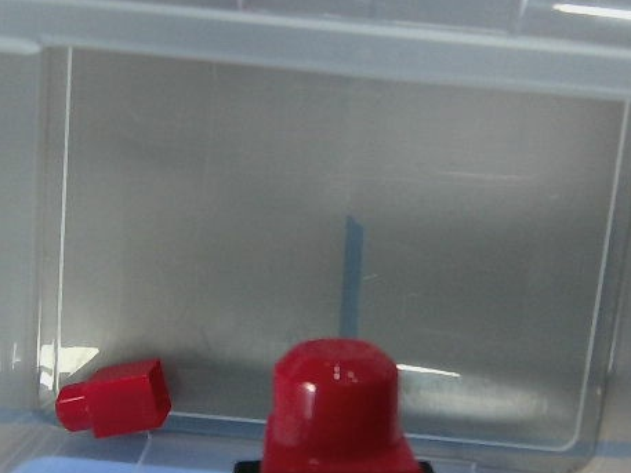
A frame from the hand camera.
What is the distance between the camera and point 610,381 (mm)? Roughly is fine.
~369 millimeters
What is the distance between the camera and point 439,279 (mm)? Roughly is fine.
~361 millimeters
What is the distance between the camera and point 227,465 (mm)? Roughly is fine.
~344 millimeters
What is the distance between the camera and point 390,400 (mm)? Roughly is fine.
~137 millimeters
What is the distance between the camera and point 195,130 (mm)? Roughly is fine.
~352 millimeters
